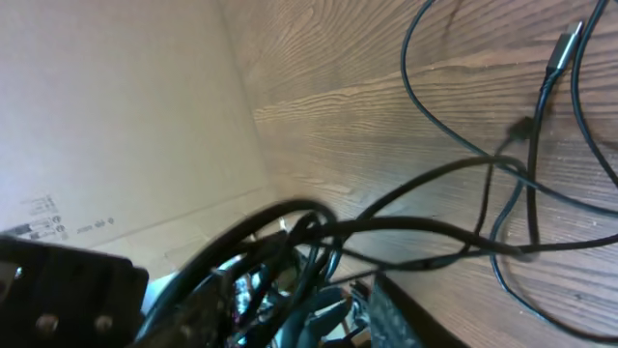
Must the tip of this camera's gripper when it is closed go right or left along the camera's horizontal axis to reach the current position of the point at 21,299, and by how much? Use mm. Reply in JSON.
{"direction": "left", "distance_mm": 113}

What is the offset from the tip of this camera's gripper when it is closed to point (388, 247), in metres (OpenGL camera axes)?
(0.126, -0.081, -0.384)

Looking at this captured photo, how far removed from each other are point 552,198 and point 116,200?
2.895 ft

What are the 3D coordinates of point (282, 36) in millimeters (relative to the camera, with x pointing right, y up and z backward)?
(-44, 247, -570)

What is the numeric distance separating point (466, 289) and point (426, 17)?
0.294 metres

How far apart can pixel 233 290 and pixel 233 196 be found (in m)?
0.857

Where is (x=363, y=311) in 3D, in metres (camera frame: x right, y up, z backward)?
(0.104, -0.253, -0.567)

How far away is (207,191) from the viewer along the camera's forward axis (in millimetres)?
890

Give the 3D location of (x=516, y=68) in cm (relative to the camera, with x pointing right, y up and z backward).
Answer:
(15.8, 7.8, -23.4)

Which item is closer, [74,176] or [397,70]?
[397,70]

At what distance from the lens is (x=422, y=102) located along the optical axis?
1.072ft

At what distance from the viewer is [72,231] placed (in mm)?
771

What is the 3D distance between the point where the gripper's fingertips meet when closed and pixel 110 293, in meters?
0.108

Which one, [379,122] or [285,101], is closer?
[379,122]

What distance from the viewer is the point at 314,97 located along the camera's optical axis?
534mm

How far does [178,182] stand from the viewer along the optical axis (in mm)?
856

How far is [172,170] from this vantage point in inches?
33.33

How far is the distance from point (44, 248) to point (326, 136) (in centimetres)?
44.0

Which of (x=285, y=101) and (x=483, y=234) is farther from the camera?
(x=285, y=101)

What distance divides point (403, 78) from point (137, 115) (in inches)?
27.87

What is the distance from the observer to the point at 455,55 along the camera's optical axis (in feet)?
0.903

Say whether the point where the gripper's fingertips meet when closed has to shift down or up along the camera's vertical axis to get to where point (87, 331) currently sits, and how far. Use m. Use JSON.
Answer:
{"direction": "down", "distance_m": 0.032}

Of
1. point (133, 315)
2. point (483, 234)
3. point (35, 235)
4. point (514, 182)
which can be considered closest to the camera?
point (133, 315)

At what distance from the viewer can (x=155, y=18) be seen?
0.788 metres

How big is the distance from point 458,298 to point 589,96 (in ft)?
0.872

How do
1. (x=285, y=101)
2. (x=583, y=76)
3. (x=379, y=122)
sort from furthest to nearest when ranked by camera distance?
1. (x=285, y=101)
2. (x=379, y=122)
3. (x=583, y=76)

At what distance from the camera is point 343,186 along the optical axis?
54.8 cm
